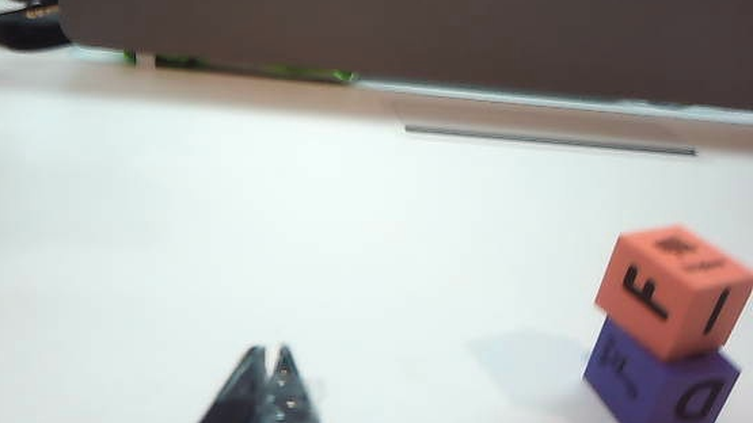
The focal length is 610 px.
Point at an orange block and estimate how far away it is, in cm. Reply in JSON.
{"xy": [673, 292], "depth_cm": 32.4}
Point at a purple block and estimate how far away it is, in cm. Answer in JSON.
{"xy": [661, 400], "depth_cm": 33.1}
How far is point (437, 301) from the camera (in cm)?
43.6
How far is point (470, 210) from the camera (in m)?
0.56
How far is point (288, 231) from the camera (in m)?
0.49
